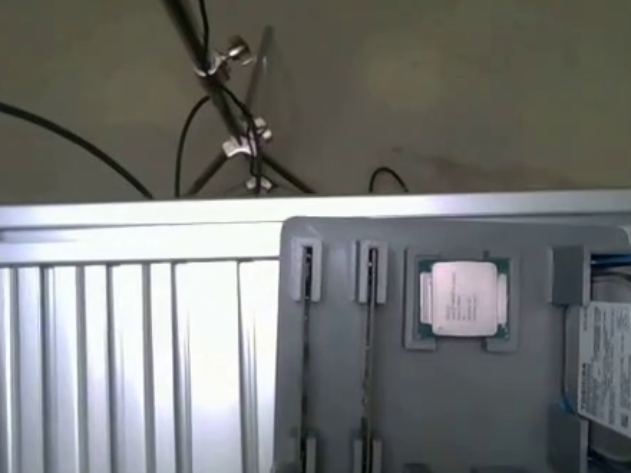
Query: What's the depth to the ram at pixel column 369, row 371?
Result: 31.8 cm.
Query: Camera distance of the spot at column 316, row 294?
Result: 31.0 cm.
Query: Determine whether the spot at column 620, row 102 is positioned farther from the camera than the grey holder tray at pixel column 451, row 392. Reply YES or NO.
Result: YES.
Query: which is deeper the spot at column 311, row 443 or the spot at column 70, row 95
Result: The spot at column 70, row 95.
Query: Measure the straight-line distance from the ram at pixel column 369, row 371 to the spot at column 56, row 387.
Result: 18.6 cm.
